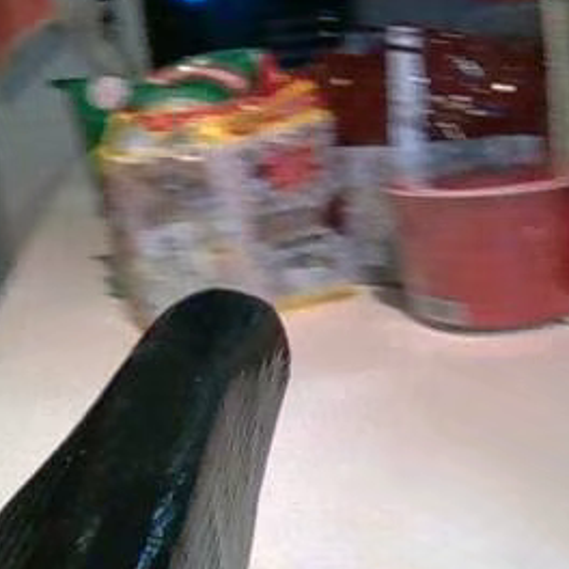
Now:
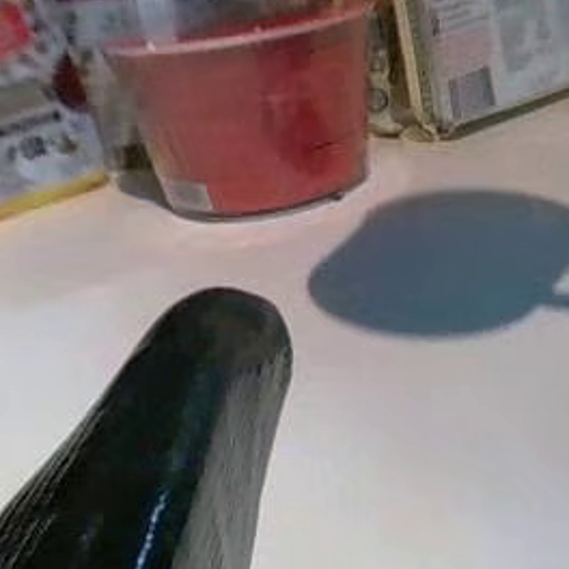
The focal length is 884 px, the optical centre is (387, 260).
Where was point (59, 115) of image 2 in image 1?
[325, 237]
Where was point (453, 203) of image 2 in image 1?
out of view
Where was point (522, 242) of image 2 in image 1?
out of view
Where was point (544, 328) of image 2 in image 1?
out of view
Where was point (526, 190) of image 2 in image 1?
out of view
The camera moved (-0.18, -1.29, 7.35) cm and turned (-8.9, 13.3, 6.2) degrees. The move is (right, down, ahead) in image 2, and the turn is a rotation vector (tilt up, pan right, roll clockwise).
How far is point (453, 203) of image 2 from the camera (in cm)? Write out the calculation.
In image 1: out of view, so can't triangulate
Depth ≈ 38.7 cm
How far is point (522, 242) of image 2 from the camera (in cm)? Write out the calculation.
In image 1: out of view, so can't triangulate
Depth ≈ 33.9 cm
